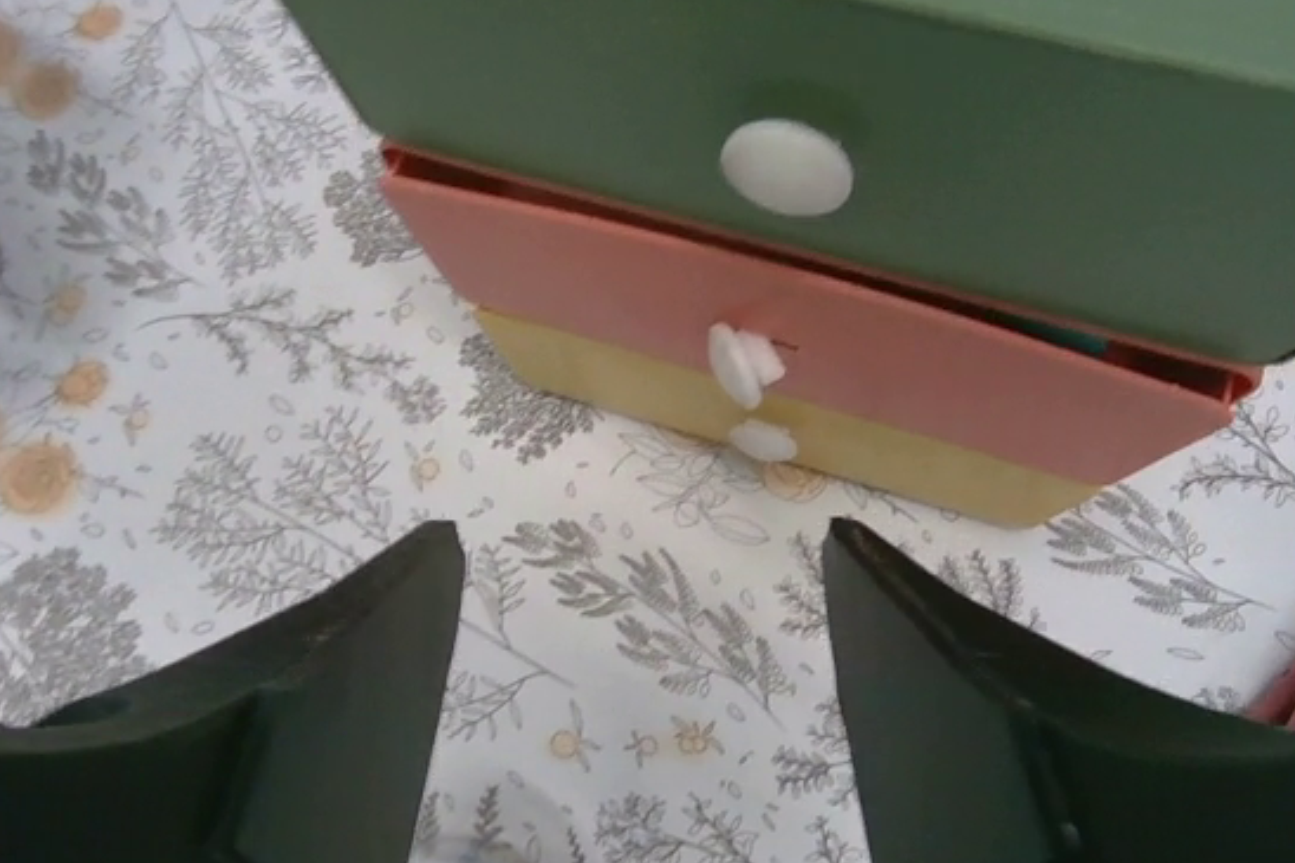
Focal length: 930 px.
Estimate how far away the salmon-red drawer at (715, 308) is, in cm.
20.9
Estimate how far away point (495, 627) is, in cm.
31.8
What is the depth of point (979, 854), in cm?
8.2
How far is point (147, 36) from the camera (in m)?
0.406
